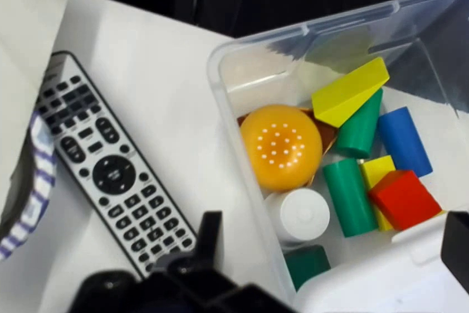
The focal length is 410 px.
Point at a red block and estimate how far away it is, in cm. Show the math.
Location: (409, 206)
Opposite edges: (384, 215), (423, 185)
Size in pixels = √((423 − 384)² + (215 − 185)²) = 49 px
Physical size ≈ 3.7 cm
Depth = focal length × physical size ÷ size in pixels = 410 × 3.7 ÷ 49 = 31.0 cm
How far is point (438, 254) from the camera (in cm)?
23.2
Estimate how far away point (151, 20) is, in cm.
33.8
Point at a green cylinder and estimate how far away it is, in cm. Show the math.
Location: (342, 173)
Opposite edges: (338, 162), (361, 233)
Size in pixels = √((361 − 338)² + (233 − 162)²) = 75 px
Physical size ≈ 5.9 cm
Depth = focal length × physical size ÷ size in pixels = 410 × 5.9 ÷ 75 = 32.3 cm
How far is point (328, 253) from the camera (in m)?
0.338
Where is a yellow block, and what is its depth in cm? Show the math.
Location: (339, 99)
Opposite edges: (314, 116), (388, 74)
Size in pixels = √((388 − 314)² + (116 − 74)²) = 85 px
Physical size ≈ 6.7 cm
Depth = focal length × physical size ÷ size in pixels = 410 × 6.7 ÷ 85 = 32.3 cm
